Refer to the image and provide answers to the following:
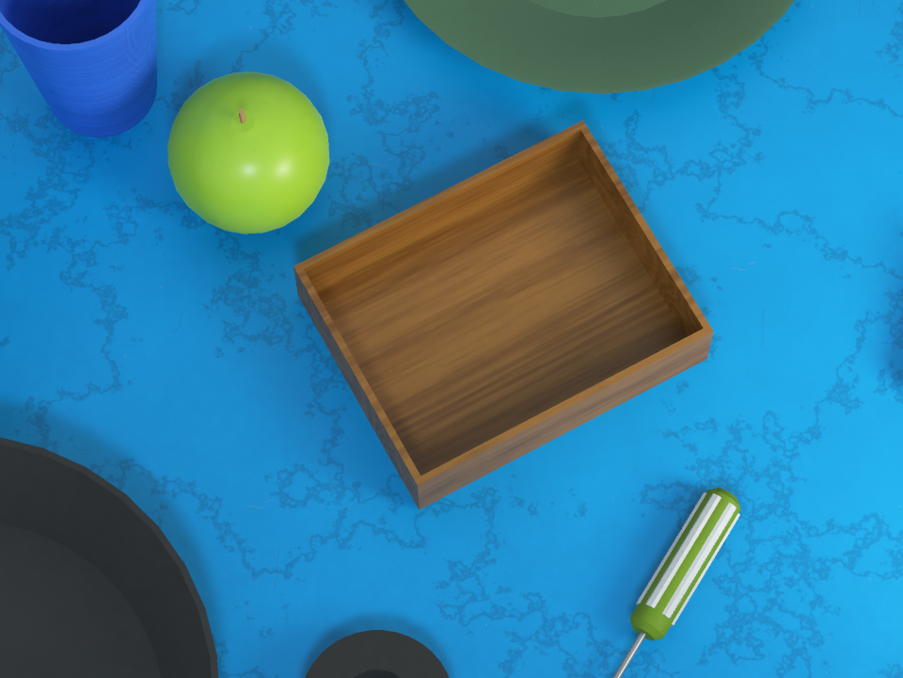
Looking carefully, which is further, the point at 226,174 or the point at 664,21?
the point at 664,21

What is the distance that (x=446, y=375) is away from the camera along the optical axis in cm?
124.6

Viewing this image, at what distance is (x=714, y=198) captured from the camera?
1.278 meters

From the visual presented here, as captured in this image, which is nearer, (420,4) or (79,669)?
(79,669)

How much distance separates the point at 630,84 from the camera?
127.7 centimetres

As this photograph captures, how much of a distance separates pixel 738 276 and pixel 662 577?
154mm

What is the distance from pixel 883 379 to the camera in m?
1.247

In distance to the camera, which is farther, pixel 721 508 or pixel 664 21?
pixel 664 21

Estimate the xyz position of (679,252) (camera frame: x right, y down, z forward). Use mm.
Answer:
(105, -40, 1269)

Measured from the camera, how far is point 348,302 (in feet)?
4.128

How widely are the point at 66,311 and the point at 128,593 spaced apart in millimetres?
140

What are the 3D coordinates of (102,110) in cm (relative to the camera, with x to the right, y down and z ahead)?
(-15.9, -10.4, 125.6)

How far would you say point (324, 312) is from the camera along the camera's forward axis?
1.221 m

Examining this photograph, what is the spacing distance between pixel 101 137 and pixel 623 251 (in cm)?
25.0

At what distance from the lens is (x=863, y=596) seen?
1.211 m

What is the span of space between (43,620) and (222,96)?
0.800 ft

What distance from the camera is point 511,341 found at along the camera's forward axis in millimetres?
1251
